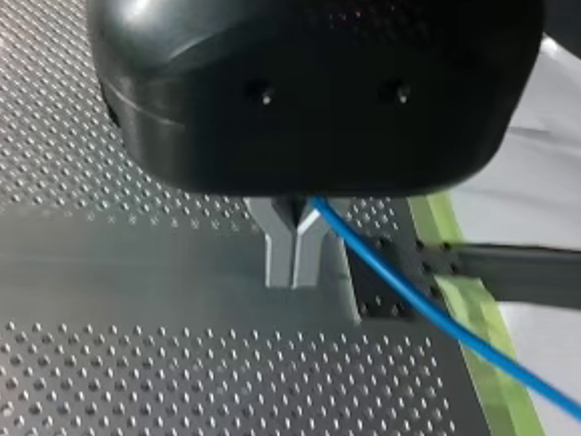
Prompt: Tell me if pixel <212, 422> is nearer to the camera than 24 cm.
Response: no

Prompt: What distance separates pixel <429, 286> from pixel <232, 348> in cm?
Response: 21 cm

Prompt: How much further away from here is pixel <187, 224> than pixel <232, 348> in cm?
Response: 8 cm

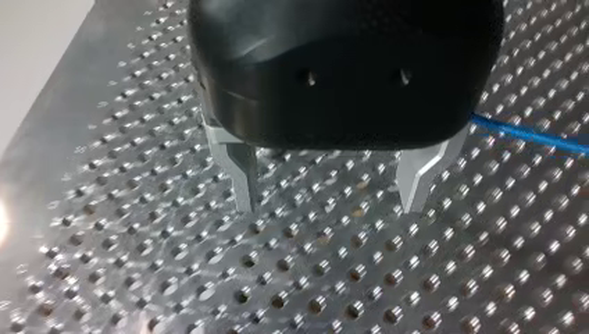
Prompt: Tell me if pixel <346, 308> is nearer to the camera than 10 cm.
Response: no

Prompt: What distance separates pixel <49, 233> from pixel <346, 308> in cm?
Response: 17 cm

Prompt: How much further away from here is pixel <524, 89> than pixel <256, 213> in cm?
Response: 5 cm

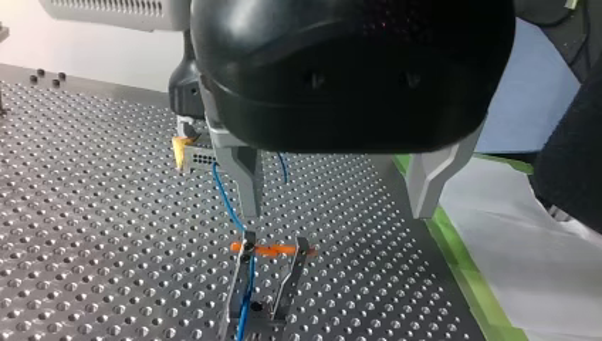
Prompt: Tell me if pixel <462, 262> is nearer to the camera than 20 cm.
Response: no

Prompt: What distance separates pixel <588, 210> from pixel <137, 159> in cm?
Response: 71 cm

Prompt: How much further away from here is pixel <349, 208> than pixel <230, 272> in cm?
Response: 15 cm

